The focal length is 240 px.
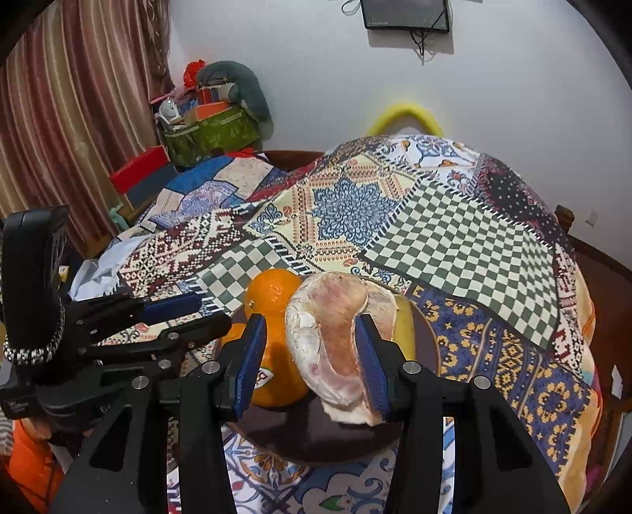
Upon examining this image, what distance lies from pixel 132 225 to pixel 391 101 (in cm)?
133.7

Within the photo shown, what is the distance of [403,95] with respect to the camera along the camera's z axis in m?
0.943

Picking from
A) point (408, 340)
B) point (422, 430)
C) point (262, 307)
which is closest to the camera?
point (422, 430)

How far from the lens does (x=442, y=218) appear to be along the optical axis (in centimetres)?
30.6

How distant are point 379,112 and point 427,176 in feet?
3.225

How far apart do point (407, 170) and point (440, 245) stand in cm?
16.0

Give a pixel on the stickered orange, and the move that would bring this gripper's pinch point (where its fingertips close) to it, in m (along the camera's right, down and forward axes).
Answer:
(277, 364), offset (-0.021, 0.026, 0.011)

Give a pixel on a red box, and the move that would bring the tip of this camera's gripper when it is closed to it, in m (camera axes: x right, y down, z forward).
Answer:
[138, 170], offset (-0.725, -0.426, 0.674)

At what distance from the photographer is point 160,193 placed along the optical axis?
827 millimetres

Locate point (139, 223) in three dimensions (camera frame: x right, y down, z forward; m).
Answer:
(-0.670, -0.152, 0.789)

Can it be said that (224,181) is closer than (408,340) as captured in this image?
No

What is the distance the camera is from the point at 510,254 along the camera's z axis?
24.3 centimetres

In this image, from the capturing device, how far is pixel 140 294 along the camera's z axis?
0.907ft

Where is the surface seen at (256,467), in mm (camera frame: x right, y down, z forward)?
(-41, 158, 136)

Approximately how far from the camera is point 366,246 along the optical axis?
0.996 ft

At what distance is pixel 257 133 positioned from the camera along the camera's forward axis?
1.505m

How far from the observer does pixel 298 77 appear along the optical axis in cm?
111.4

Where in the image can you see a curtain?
[59,119]

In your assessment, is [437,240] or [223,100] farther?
[223,100]

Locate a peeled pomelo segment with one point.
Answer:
[336, 336]

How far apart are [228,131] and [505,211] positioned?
1.475m
